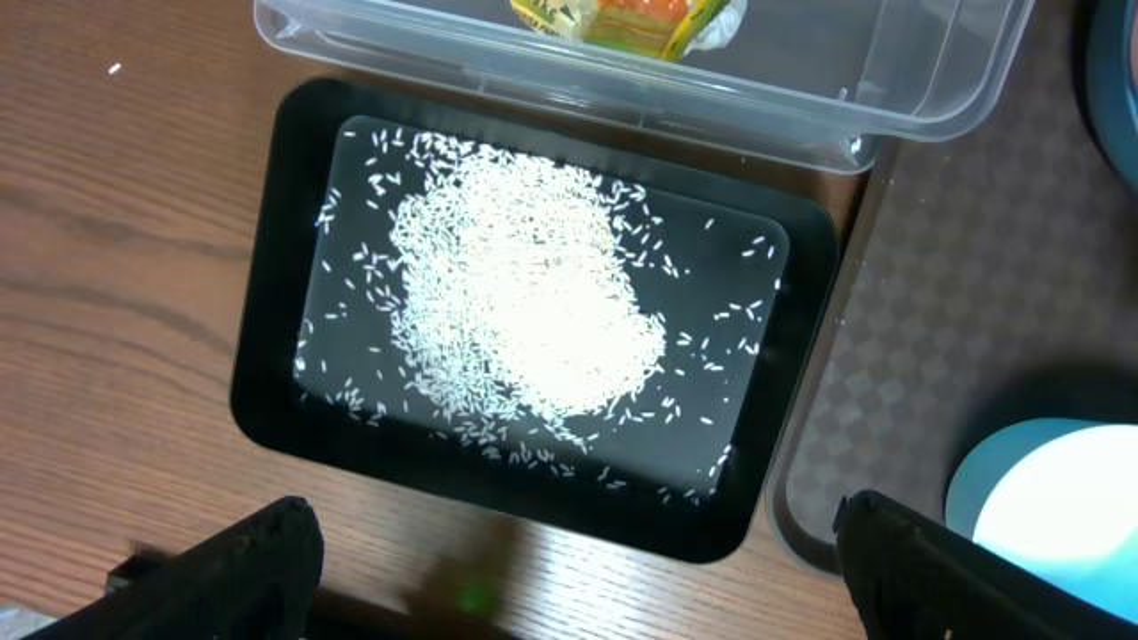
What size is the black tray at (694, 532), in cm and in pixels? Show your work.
Real span ≈ 28.3 cm
Edge pixels: (255, 252), (793, 391)
Span in pixels = √((793 − 255)² + (391 − 252)²) = 556 px
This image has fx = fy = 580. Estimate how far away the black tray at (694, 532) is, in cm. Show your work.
Depth = focal length × real span ÷ span in pixels = 580 × 28.3 ÷ 556 = 29.5 cm
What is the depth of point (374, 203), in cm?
30.9
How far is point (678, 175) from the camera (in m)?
0.297
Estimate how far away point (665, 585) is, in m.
0.334
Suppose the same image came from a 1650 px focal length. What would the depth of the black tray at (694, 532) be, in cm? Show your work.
Depth = focal length × real span ÷ span in pixels = 1650 × 28.3 ÷ 556 = 84.0 cm
